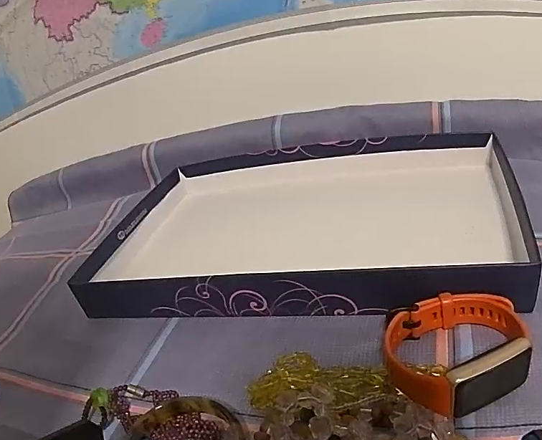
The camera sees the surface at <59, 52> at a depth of 20.8 inches.
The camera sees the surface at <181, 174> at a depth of 17.5 inches.
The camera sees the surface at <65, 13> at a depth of 19.6 inches.
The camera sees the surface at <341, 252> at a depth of 11.2 inches.
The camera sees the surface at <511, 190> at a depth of 10.4 inches.
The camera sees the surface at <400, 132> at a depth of 16.7 inches.
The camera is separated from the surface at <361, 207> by 13.0 inches.
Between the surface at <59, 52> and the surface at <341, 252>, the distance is 19.4 inches.
